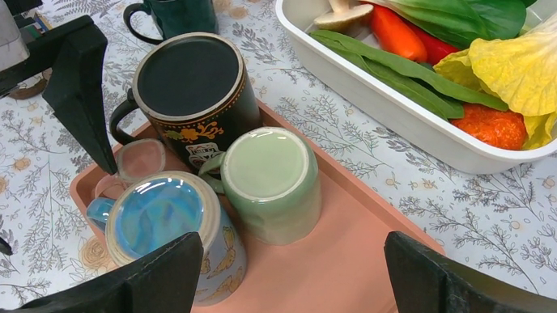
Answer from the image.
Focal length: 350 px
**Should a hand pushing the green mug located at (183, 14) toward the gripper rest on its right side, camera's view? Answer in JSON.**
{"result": "no"}

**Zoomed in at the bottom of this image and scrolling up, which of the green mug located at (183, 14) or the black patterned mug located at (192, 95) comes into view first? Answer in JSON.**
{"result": "the black patterned mug"}

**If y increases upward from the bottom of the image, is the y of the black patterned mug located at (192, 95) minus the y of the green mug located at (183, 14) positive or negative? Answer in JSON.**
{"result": "negative"}

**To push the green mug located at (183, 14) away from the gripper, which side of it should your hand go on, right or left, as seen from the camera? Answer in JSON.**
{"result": "right"}

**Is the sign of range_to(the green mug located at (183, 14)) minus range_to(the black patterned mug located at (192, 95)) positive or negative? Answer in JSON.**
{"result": "positive"}

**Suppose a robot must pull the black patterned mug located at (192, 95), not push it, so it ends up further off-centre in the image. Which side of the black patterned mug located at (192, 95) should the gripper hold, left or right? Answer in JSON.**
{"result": "left"}

